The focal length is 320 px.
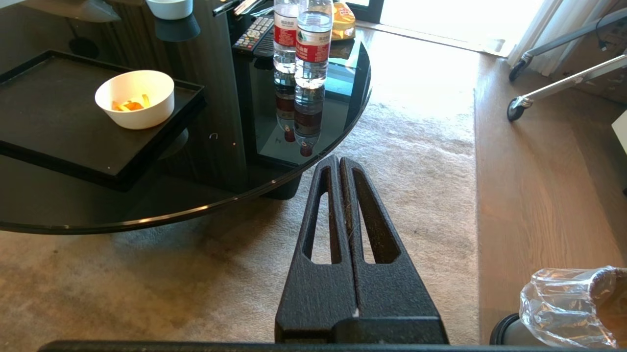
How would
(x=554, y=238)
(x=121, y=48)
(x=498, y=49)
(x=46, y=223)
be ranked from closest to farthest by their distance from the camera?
(x=46, y=223) < (x=121, y=48) < (x=554, y=238) < (x=498, y=49)

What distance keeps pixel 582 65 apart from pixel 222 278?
186.8 cm

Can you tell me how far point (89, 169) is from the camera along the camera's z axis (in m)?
0.445

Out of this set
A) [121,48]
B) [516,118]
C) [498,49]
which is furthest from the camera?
[498,49]

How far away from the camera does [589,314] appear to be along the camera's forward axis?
1.832 feet

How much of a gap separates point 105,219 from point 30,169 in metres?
0.162

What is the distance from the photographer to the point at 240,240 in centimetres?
87.9

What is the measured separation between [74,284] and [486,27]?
7.238 feet

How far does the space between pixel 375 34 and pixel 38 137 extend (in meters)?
1.693

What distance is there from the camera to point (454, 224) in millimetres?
976

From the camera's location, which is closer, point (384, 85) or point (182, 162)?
point (182, 162)

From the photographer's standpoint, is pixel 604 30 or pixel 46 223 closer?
pixel 46 223

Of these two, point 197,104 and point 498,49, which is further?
point 498,49

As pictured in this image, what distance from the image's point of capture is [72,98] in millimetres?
561

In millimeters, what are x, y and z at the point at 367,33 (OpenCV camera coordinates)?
(291, -815, 1781)

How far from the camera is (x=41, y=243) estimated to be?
0.828 metres

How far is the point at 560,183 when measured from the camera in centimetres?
113.3

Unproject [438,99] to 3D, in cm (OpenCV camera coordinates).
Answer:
(54.8, -34.9, 140.9)

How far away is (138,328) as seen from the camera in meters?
0.714

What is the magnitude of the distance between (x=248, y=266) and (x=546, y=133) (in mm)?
1309

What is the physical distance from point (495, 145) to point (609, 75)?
29.90 inches

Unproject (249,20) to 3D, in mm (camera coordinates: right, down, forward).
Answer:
(-175, -415, 829)

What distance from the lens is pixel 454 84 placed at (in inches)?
59.01
